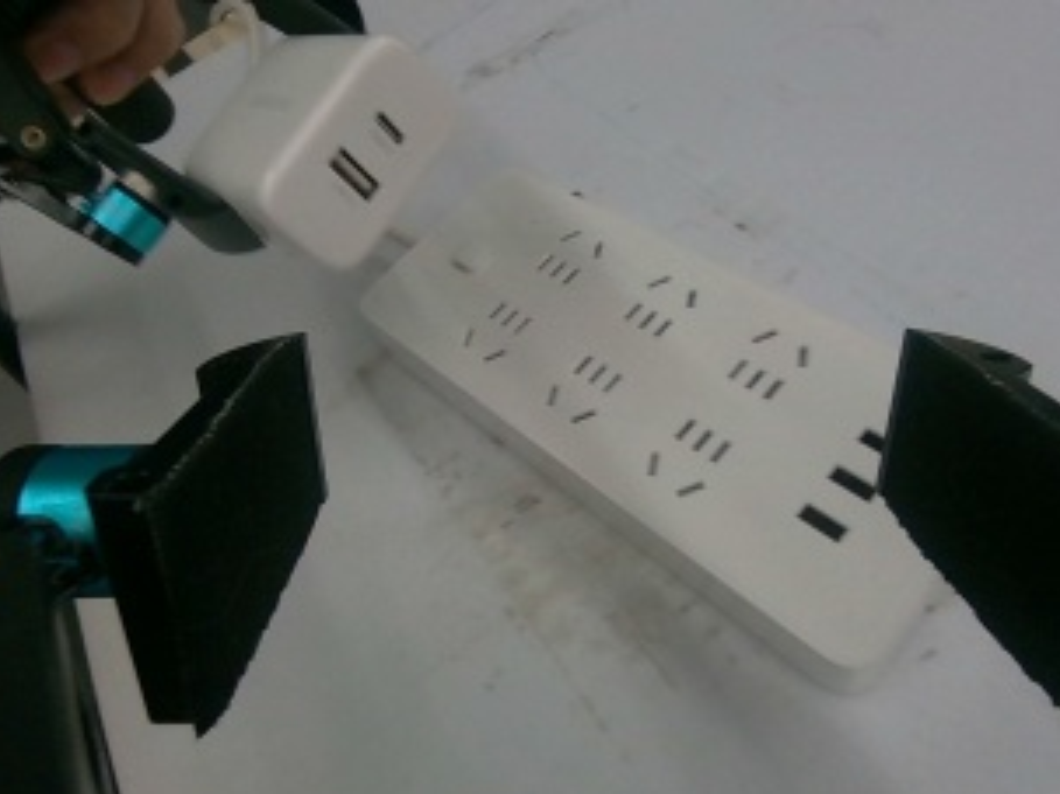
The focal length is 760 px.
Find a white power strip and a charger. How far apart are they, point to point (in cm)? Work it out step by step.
White power strip: at (687, 393), depth ≈ 23.1 cm
Charger: at (323, 138), depth ≈ 16.1 cm
Difference in the image plane ≈ 10.4 cm
Depth difference = 23.1 − 16.1 = 7.0 cm
Distance = √(difference in the image plane² + depth difference²) = √(10.4² + 7.0²) = 12.5 cm
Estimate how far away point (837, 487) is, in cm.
20.2
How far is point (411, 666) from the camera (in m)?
0.241
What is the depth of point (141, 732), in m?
0.256
